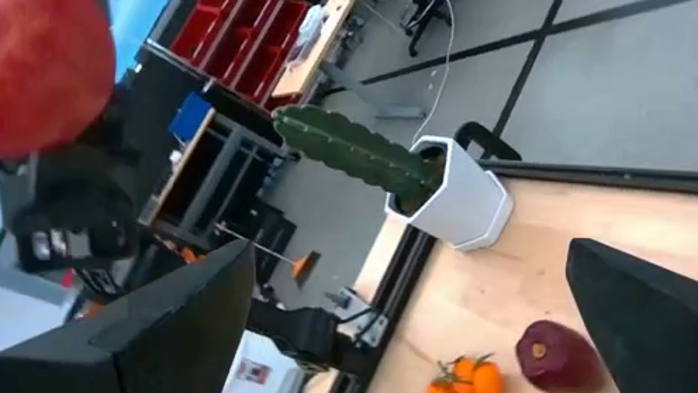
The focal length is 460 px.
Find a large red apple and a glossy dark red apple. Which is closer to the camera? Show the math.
Large red apple: at (13, 34), depth ≈ 13.9 cm
Glossy dark red apple: at (559, 361), depth ≈ 41.8 cm
Comparison: 13.9 < 41.8
Closer: large red apple
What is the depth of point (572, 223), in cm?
56.6
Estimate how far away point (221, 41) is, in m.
4.24
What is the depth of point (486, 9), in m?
2.86
